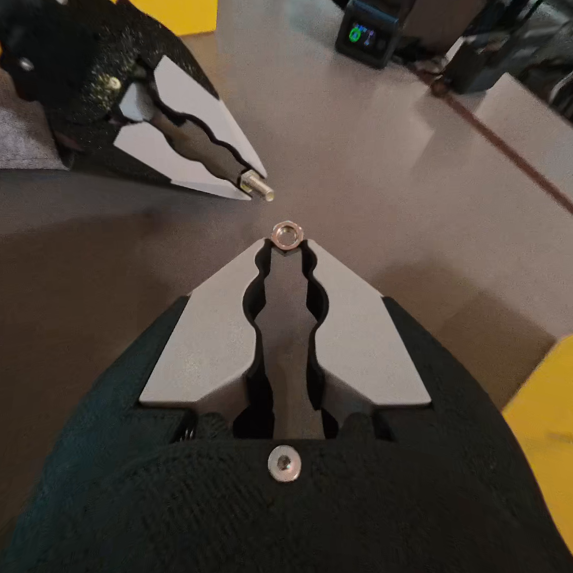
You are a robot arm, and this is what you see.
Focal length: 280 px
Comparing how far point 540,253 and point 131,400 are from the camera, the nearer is point 131,400.
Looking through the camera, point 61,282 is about 19.6 centimetres away.
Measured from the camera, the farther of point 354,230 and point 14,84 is point 354,230.
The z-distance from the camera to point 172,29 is 30.0 centimetres.
